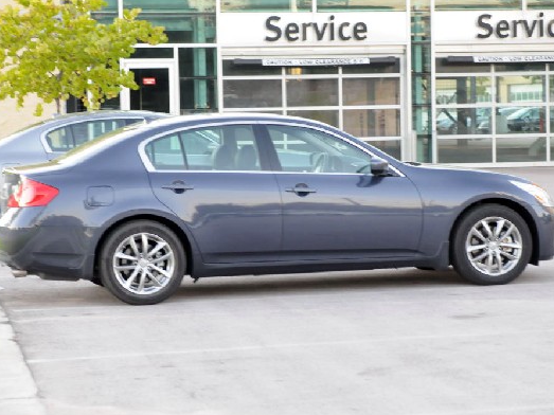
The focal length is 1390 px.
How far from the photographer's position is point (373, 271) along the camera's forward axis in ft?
41.1

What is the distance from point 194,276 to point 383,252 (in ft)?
4.95

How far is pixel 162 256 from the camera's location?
34.3 ft

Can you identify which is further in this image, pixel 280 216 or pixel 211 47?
pixel 211 47

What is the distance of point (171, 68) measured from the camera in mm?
31778

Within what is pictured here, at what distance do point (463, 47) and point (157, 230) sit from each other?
23.6 meters

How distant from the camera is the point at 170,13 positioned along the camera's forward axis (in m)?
31.7

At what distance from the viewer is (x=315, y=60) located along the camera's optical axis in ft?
106

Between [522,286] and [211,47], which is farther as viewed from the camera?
[211,47]

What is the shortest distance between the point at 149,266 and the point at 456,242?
2.47 m

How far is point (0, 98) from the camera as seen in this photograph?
25.4 m

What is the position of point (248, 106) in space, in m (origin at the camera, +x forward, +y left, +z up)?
(32.47, 0.67, 2.37)

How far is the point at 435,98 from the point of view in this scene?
3320 cm

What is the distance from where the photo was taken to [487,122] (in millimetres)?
33479

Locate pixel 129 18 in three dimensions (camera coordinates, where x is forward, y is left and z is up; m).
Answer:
(26.26, 2.79, 3.58)

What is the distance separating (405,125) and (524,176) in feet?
14.2

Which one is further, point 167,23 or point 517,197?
point 167,23

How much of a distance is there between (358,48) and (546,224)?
71.3 feet

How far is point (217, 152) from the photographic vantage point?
10781mm

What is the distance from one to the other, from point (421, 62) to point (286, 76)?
3.32 meters

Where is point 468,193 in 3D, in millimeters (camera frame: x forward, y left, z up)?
(11042, -1527, 114)
